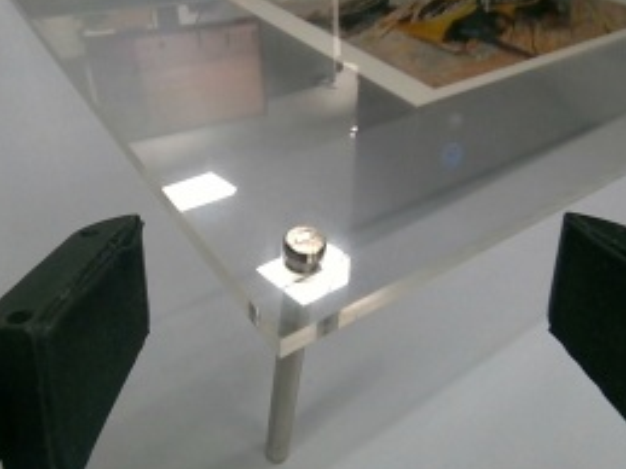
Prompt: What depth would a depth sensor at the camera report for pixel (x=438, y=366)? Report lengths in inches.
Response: Pixel (x=438, y=366) sits about 6.5 in away.

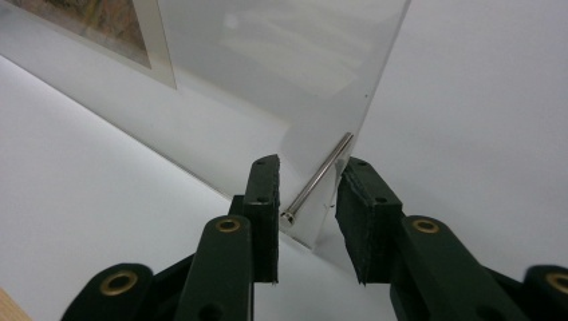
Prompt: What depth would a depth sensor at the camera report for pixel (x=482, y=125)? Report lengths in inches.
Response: Pixel (x=482, y=125) sits about 6.6 in away.

